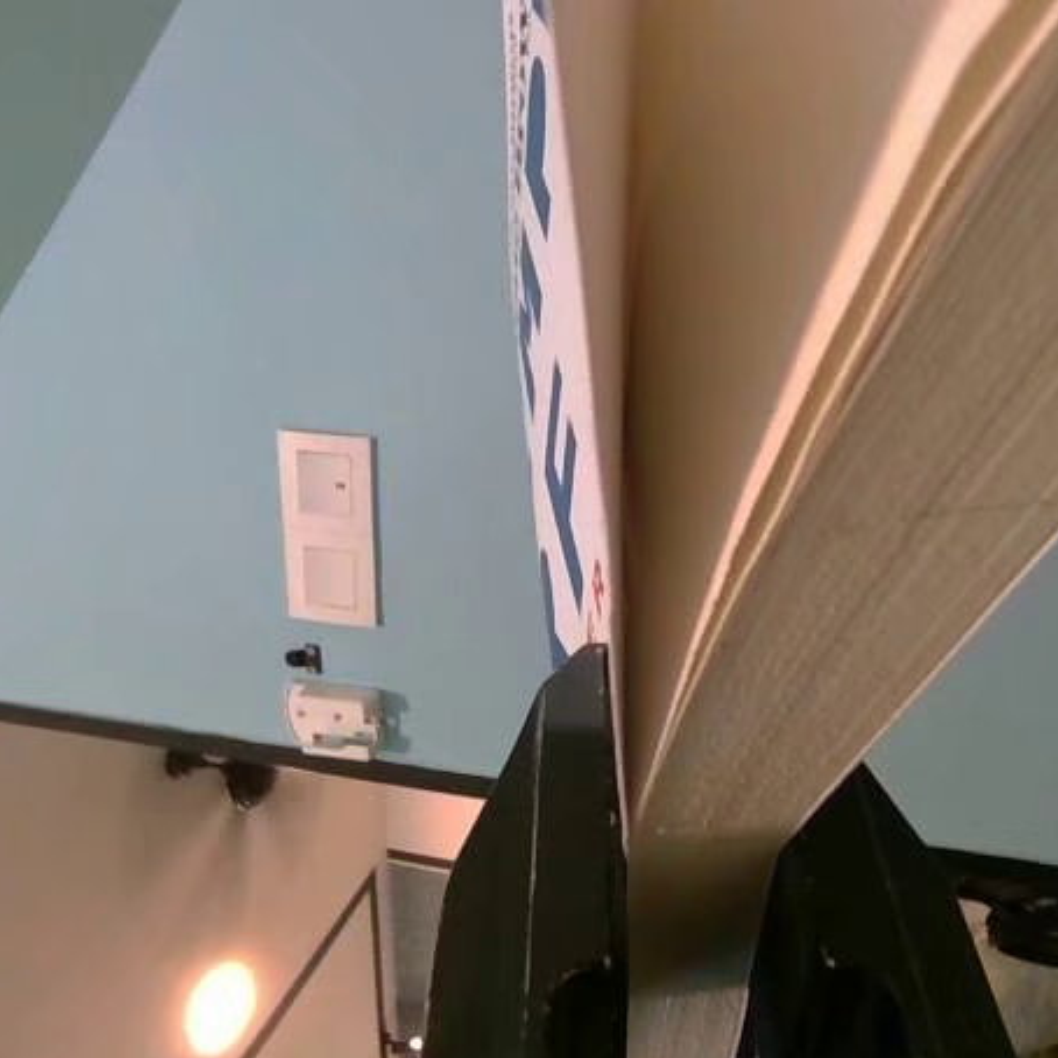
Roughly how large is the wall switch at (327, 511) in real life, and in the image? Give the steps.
Real size ~ 15.2 cm
Edge pixels: (325, 435), (332, 623)
Size in pixels = sqrt((332 - 325)**2 + (623 - 435)**2) = 188 px
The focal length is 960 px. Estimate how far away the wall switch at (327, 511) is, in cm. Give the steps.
Depth = focal length * real size / size in pixels = 960 * 15.2 / 188 = 77.6 cm
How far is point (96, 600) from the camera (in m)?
0.82
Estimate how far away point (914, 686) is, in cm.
6.1
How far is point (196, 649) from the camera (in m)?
0.81
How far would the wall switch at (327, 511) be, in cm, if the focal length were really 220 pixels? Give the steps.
Depth = focal length * real size / size in pixels = 220 * 15.2 / 188 = 17.8 cm
